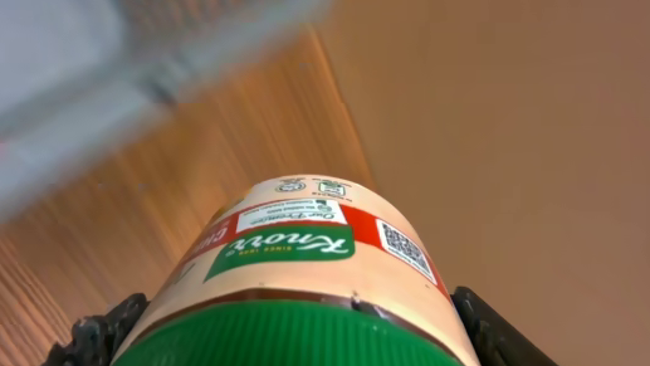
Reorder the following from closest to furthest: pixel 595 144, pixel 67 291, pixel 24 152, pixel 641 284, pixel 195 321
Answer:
pixel 195 321
pixel 24 152
pixel 67 291
pixel 595 144
pixel 641 284

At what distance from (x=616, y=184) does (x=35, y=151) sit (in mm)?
644

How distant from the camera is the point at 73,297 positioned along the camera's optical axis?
1.296 ft

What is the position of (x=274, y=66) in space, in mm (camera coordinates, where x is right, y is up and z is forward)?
(-74, 172, 590)

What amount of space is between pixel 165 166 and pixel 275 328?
17.58 inches

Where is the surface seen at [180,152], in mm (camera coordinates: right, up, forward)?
(-174, 36, 481)

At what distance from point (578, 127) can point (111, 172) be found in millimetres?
542

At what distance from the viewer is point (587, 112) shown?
488 mm

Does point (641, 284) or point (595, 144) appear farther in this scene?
point (641, 284)

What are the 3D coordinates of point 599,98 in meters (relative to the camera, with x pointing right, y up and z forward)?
(0.309, 0.096, 0.473)

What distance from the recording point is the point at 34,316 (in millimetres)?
370

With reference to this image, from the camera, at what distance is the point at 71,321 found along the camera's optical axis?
1.289 feet

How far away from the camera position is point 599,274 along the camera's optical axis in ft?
1.954

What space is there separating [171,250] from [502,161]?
45.7 centimetres

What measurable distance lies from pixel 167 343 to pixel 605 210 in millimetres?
610

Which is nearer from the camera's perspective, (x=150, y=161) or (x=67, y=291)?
(x=67, y=291)

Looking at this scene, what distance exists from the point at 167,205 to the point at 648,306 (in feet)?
2.115

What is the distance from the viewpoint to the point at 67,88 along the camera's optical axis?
36.0 cm

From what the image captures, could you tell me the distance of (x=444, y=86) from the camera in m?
0.575

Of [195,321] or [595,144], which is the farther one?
[595,144]

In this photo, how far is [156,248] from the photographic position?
45.8 centimetres

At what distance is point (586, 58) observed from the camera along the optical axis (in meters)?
0.458

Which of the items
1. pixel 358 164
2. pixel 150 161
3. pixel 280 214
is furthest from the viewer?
pixel 358 164
